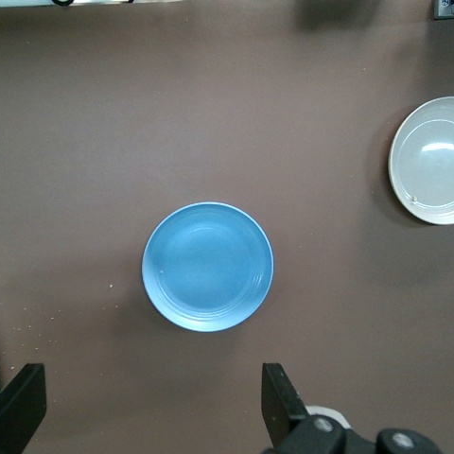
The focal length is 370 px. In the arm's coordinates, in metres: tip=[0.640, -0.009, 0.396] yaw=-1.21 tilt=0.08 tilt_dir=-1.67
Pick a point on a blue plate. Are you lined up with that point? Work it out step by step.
Blue plate: pixel (207, 267)
Spot straight below the gripper: (153, 241)
Offset right in the picture ≈ 0.082 m
Offset up in the picture ≈ -0.044 m
Picture right, in the arm's axes = (cos(yaw), sin(yaw)) = (cos(-1.21), sin(-1.21)) = (0.353, -0.936)
Picture up, in the arm's axes = (-sin(yaw), cos(yaw)) = (0.936, 0.353)
Move = offset right · picture right + offset up · picture up = 0.082 · (0.353, -0.936) + (-0.044) · (0.936, 0.353) = (-0.012, -0.092) m
Target = tip + move = (0.640, -0.009) + (-0.012, -0.092) = (0.628, -0.101) m
Distance to move = √((-0.012)² + (-0.092)²) = 0.093 m
Lined up (within 0.02 m)? 0.093 ≥ 0.02, so no
